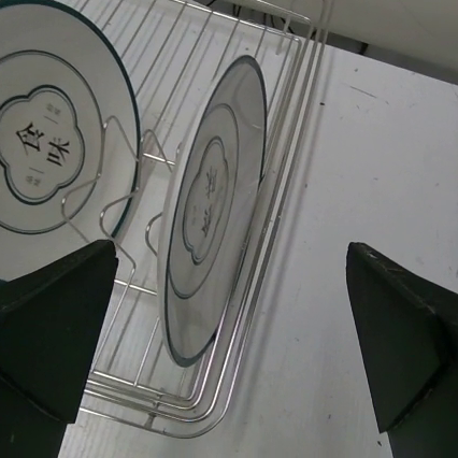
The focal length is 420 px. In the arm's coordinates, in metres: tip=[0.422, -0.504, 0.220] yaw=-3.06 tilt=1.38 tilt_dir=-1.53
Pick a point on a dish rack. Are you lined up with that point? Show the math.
Dish rack: pixel (173, 43)
Going straight down, the gripper lands at: (202, 325)
Error right in the picture ~ -0.040 m
Error up in the picture ~ 0.306 m
Picture right, in the arm's axes = (cos(yaw), sin(yaw)) = (cos(-3.06), sin(-3.06)) = (-0.997, -0.082)
Picture up, in the arm's axes = (-sin(yaw), cos(yaw)) = (0.082, -0.997)
Move = error right * picture right + error up * picture up = -0.040 * (-0.997, -0.082) + 0.306 * (0.082, -0.997) = (0.065, -0.302) m
Target = tip + move = (0.422, -0.504) + (0.065, -0.302) = (0.487, -0.806) m
Distance to move = sqrt(0.065**2 + (-0.302)**2) = 0.309 m
Lined up (within 0.02 m)? 0.309 >= 0.02, so no
